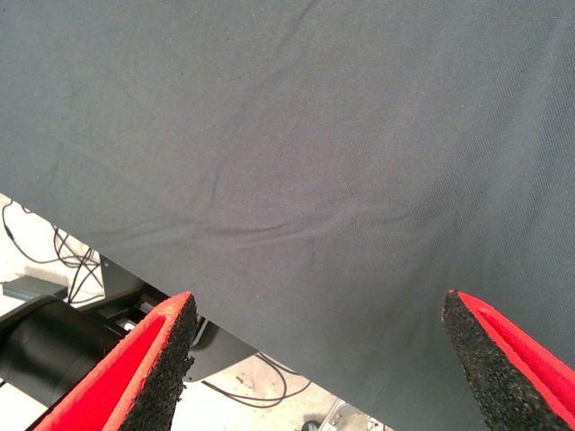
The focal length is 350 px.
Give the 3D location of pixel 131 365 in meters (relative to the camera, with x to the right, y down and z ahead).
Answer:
(-0.033, 0.030, 0.071)

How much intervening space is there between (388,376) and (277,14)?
23.9cm

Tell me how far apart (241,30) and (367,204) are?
12.8 centimetres

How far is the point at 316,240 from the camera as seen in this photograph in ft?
0.733

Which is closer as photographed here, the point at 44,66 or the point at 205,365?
the point at 44,66

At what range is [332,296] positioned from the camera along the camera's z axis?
22.9cm

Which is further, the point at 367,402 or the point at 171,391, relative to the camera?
the point at 367,402

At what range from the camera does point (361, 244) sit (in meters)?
0.218

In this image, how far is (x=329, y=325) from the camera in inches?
9.20

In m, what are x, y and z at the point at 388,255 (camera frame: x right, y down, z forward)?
(0.061, 0.021, 0.216)

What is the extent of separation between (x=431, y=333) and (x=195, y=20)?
0.244m

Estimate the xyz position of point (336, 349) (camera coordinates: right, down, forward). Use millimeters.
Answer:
(32, 87, 236)

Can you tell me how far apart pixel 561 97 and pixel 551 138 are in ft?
0.069

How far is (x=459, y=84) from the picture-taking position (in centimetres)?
18.8

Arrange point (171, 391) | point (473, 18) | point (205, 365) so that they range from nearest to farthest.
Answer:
1. point (171, 391)
2. point (473, 18)
3. point (205, 365)

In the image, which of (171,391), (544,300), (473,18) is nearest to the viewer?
(171,391)

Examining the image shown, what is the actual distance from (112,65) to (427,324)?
0.263 m

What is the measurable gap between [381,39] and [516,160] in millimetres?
100

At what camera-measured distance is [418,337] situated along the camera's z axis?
222 millimetres

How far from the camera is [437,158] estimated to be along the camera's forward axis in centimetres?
19.8

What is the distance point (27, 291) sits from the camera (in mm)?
1341

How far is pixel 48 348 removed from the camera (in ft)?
1.510

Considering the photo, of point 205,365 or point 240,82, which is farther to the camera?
point 205,365
